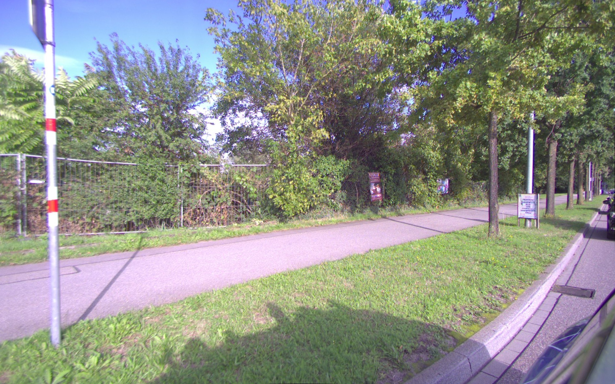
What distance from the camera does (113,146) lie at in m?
8.41

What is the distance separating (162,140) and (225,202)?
8.42ft

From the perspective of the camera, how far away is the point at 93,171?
8324 millimetres

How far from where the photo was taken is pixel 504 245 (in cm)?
737

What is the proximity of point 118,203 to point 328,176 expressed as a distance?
21.4 feet

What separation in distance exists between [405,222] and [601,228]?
8.29 metres

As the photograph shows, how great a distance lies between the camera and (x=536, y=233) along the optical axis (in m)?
9.50

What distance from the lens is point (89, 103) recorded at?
8.57m

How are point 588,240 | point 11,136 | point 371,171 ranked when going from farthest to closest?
point 371,171, point 588,240, point 11,136

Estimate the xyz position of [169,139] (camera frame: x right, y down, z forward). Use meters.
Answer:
(-3.76, -1.32, 8.97)

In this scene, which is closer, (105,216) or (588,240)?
(105,216)

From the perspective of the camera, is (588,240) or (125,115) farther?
(588,240)

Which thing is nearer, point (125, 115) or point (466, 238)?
point (125, 115)

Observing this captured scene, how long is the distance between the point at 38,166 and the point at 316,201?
736 centimetres

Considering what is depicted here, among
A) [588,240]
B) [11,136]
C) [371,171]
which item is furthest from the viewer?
[371,171]

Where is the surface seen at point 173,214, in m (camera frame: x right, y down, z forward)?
(-4.31, 0.84, 10.51)

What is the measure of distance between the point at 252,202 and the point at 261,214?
0.50 metres

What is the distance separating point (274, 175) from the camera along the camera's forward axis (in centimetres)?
901

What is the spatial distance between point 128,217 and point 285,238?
4.34 m

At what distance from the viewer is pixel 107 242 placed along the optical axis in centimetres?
634

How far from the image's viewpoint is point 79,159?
26.1 ft

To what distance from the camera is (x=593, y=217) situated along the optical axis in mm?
16315

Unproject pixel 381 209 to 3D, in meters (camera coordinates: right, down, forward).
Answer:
(3.36, 0.88, 13.72)
